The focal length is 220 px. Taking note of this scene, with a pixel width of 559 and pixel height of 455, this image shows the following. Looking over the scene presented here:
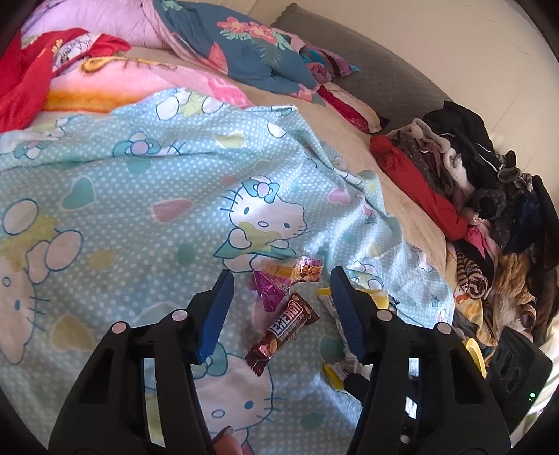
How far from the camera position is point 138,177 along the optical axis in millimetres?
150

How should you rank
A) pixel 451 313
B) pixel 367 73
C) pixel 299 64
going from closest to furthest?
pixel 451 313, pixel 299 64, pixel 367 73

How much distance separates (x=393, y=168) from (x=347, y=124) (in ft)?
1.17

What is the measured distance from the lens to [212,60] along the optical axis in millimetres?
471

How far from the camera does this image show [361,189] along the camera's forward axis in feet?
1.18

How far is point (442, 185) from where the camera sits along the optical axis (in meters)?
0.71

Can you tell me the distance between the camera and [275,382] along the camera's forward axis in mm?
119

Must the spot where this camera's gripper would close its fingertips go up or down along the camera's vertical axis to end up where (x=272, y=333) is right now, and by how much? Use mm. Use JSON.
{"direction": "down", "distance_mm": 38}

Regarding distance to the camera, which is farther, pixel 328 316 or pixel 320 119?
pixel 320 119

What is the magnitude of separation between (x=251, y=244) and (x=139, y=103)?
0.20 metres

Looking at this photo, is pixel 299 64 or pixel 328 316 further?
pixel 299 64

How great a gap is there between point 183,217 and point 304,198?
157 mm

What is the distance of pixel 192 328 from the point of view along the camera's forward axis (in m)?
0.07

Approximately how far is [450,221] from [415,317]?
0.65 m

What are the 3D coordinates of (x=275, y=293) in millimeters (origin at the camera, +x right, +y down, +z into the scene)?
(-3, 47, 139)

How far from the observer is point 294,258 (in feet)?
0.58

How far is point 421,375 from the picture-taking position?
0.173 feet

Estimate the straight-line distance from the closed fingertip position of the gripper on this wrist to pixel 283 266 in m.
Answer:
0.04

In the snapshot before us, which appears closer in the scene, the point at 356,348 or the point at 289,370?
the point at 356,348

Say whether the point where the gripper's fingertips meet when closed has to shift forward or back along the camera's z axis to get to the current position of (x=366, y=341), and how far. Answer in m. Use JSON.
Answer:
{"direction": "back", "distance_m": 0.062}

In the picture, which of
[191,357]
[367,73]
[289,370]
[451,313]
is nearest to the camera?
[191,357]

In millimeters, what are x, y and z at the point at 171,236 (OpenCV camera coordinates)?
(-76, 9, 138)

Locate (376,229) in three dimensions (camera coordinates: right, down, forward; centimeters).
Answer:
(14.8, 1.0, 30.5)

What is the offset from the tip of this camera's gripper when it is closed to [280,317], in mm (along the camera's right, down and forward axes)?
(1, 34, 15)

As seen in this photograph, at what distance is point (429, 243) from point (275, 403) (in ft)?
1.84

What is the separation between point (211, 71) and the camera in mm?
479

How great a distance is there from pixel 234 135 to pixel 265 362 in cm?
22.2
